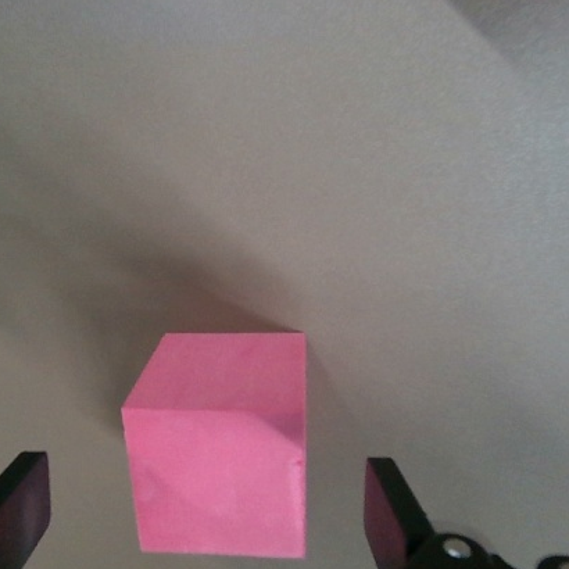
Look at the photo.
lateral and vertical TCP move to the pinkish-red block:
0.3 centimeters right, then 1.0 centimeters up
